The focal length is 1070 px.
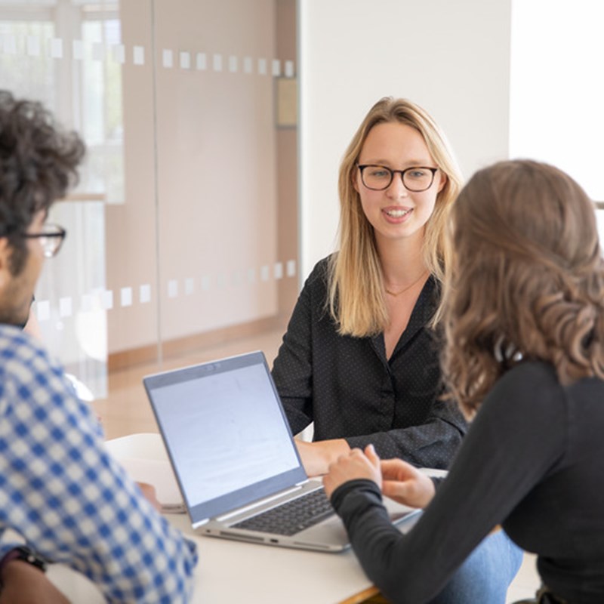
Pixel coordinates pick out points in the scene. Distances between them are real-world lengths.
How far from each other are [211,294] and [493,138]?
1.34 m

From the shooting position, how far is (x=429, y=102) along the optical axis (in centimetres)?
457

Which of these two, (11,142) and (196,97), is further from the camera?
(196,97)

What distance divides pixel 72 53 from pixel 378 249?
177cm

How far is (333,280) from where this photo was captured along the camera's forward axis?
8.36 feet

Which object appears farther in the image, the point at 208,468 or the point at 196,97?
the point at 196,97

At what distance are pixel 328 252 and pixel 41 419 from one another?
148 inches

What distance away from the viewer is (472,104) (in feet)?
14.7

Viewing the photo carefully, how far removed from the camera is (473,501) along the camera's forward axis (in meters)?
1.40

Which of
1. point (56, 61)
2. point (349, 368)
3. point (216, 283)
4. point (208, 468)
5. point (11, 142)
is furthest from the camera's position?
point (216, 283)

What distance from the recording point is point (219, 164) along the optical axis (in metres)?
4.47

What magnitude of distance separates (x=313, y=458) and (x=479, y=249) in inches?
28.7

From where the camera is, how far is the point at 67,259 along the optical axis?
390 cm

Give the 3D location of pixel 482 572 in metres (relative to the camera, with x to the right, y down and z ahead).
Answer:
(0.33, 0.50, 1.98)

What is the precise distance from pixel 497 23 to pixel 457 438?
8.51ft

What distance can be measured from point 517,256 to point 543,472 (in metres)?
0.29

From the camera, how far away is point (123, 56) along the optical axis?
4.01m

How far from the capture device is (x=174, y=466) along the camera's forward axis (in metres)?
1.70

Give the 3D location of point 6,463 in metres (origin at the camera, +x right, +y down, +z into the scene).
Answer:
(-0.34, 0.19, 1.24)

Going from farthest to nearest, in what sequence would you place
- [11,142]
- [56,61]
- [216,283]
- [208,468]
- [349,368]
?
[216,283] > [56,61] > [349,368] > [208,468] > [11,142]

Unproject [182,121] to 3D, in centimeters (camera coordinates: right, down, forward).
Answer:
(-48, -72, 427)

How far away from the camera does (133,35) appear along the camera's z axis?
4.04m

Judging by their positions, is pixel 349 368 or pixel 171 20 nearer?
pixel 349 368
